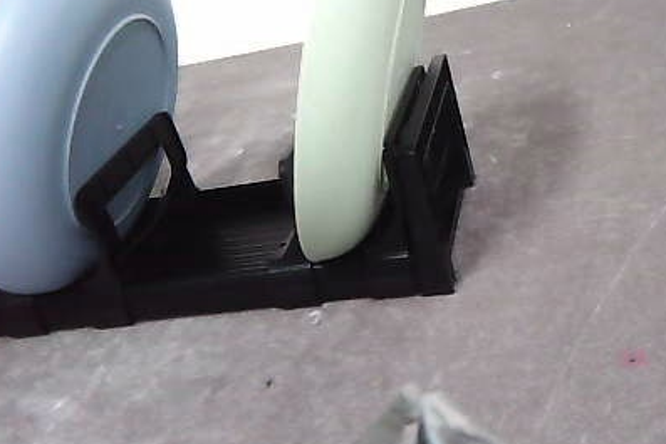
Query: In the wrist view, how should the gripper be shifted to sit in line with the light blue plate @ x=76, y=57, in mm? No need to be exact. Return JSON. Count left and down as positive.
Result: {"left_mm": 153, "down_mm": -37}
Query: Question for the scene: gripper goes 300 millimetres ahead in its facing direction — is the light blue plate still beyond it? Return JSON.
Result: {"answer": false}
